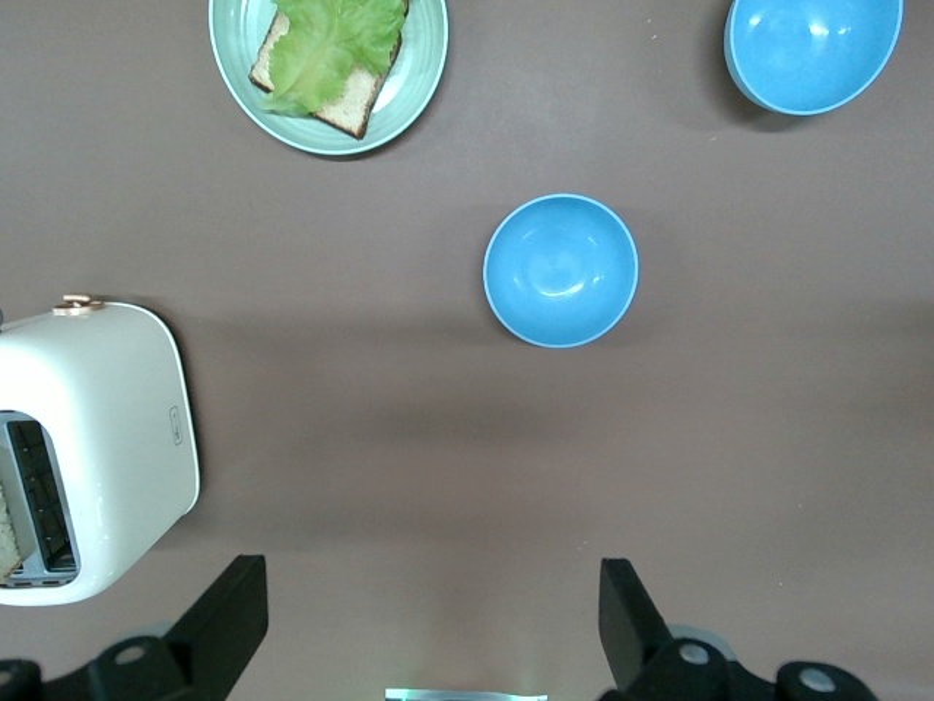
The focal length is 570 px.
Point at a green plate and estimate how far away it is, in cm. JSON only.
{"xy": [406, 81], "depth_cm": 49.4}
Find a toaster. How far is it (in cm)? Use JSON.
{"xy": [98, 453], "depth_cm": 42.8}
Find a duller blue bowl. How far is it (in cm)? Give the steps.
Pixel: (562, 259)
Edges: (483, 270), (637, 270)
Apparent size = 637 - 483 = 154 px
True size: about 13.3 cm
Depth = focal length * true size / apparent size = 570 * 13.3 / 154 = 49.2 cm
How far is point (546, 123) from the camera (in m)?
0.508
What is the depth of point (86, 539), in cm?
43.6
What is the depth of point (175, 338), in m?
0.560
